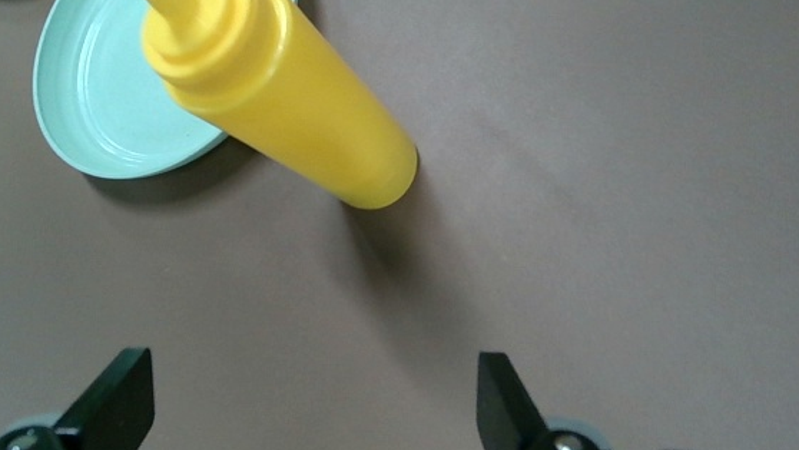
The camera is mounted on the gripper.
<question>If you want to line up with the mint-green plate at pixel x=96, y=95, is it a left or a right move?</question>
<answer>left</answer>
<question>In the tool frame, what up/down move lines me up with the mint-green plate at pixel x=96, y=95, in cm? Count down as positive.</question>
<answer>-8.1</answer>
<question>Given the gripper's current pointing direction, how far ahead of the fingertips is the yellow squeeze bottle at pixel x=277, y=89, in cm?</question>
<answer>0.9</answer>
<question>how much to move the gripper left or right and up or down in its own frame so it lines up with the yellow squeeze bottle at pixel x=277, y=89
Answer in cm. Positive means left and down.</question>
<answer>1.3, -8.1</answer>
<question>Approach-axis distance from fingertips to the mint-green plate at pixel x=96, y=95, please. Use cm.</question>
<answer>21.8</answer>
